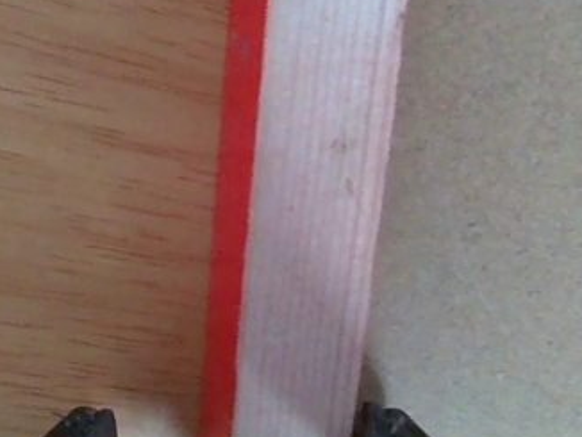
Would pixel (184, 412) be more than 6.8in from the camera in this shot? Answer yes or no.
No.

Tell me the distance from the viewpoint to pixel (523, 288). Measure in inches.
I'd estimate 4.0in.

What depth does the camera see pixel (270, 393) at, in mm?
Roughly 83mm from the viewpoint.

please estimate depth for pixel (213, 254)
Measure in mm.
I'd say 95mm.

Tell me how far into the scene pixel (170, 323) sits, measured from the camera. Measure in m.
Depth: 0.098m.

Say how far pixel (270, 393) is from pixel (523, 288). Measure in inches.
The distance is about 1.6in.

